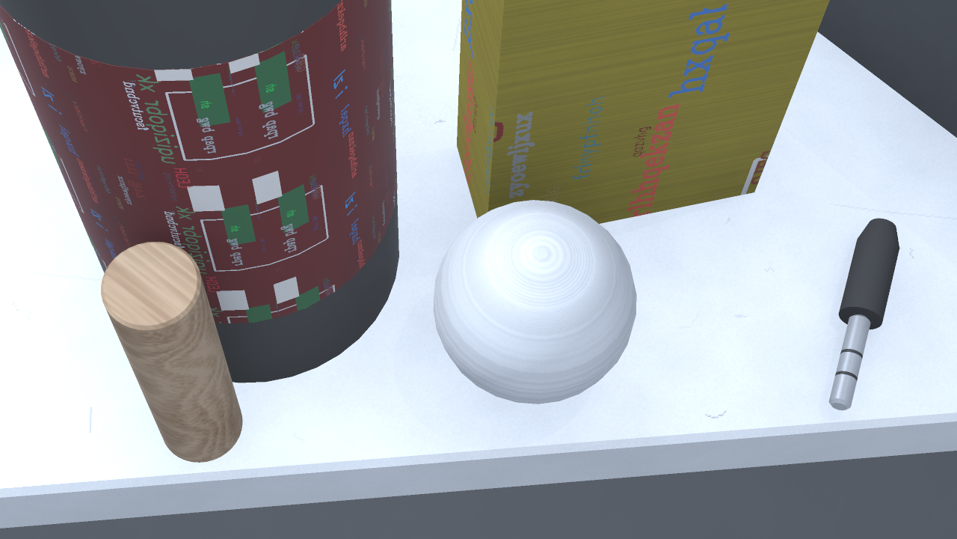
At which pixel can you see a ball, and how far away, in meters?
[534,302], 0.377 meters

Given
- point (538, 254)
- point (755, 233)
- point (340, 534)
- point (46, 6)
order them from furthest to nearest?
point (340, 534) → point (755, 233) → point (538, 254) → point (46, 6)

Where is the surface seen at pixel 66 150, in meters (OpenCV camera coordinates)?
(-0.094, -0.027, 0.332)

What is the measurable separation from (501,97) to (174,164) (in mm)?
95

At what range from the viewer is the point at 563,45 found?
14.20 inches

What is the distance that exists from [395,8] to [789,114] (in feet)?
0.444

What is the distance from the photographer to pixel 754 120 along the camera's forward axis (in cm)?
41.7

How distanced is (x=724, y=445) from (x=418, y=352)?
3.71 inches

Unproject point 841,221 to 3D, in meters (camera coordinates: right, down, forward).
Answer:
(0.114, -0.015, 0.454)

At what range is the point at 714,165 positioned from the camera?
17.13 inches

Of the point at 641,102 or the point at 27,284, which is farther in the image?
the point at 27,284

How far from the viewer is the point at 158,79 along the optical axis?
0.288 m

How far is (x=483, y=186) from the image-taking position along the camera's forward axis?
425 mm

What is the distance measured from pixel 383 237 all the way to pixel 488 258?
3.5 centimetres

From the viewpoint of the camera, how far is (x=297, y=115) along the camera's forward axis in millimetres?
313

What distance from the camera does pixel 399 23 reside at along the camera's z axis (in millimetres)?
484

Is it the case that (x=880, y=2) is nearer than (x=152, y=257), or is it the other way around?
(x=152, y=257)

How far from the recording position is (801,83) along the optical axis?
1.569 feet
